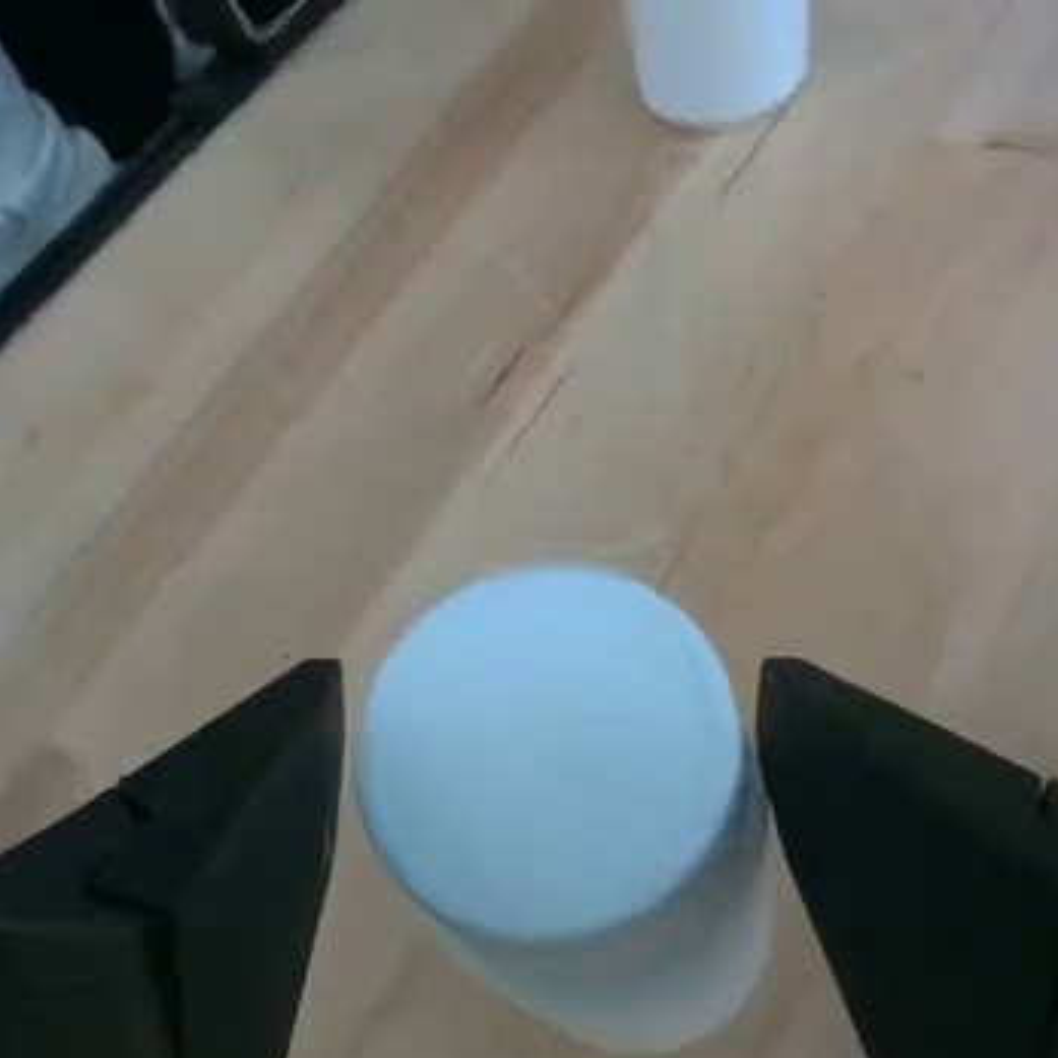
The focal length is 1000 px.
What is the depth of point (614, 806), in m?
0.087
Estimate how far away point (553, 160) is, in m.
0.246
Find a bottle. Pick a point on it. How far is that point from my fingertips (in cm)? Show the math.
Where the fingertips would meet: pixel (577, 716), depth ≈ 10.9 cm
Bottle: pixel (718, 47), depth ≈ 22.0 cm
Forward = object depth − fingertip depth = 22.0 − 10.9 = 11.1 cm
Right of the fingertips ≈ 4.2 cm
Down from the fingertips ≈ -12.9 cm
Total distance = √(forward² + right² + down²) = √(11.1² + 4.2² + (-12.9)²) = 17.5 cm
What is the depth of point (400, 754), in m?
0.093
